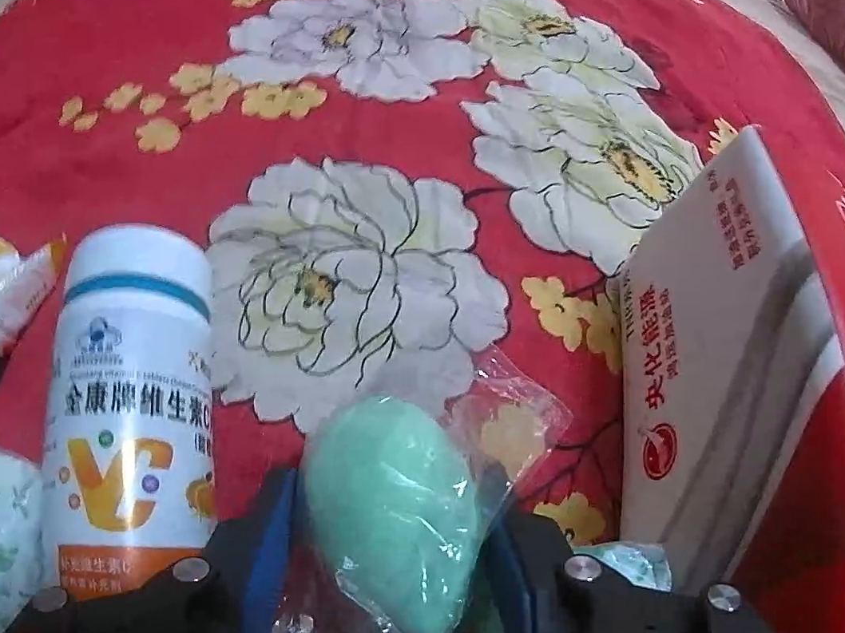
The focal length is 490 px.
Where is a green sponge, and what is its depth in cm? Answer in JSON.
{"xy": [394, 508], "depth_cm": 9.4}
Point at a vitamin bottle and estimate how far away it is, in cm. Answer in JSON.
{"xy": [129, 389], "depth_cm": 10.5}
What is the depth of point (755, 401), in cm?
8.8
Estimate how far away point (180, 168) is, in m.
0.186
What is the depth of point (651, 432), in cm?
12.6
